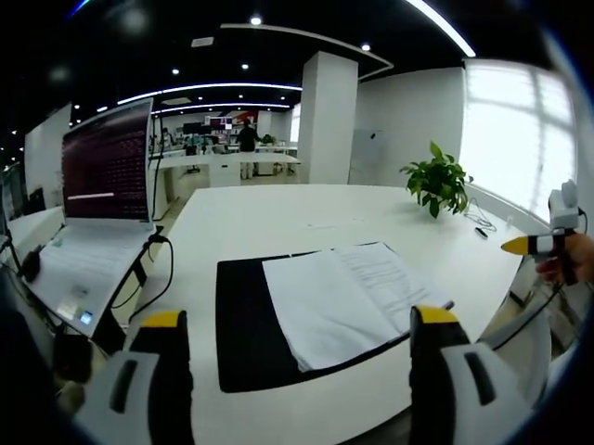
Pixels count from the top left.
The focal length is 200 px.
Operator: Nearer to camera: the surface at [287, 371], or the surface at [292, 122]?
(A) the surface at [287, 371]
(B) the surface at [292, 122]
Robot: A
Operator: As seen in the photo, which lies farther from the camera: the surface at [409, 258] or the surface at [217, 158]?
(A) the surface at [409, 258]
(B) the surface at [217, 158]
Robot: B
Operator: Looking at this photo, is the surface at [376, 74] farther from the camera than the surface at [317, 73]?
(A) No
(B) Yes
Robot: B
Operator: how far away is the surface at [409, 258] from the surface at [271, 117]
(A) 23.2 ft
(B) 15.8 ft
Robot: A
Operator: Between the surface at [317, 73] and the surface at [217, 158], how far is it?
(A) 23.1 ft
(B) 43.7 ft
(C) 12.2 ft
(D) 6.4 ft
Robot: D
